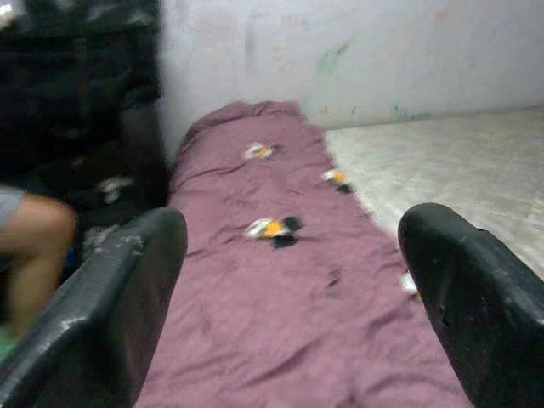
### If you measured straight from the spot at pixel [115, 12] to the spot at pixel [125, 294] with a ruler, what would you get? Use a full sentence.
The distance from the spot at pixel [115, 12] to the spot at pixel [125, 294] is 130.3 cm.

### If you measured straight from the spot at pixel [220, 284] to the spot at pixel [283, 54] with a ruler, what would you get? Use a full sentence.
The distance from the spot at pixel [220, 284] to the spot at pixel [283, 54] is 92.8 cm.

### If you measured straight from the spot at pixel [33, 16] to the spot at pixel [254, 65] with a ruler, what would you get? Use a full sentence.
The distance from the spot at pixel [33, 16] to the spot at pixel [254, 65] is 69.5 cm.

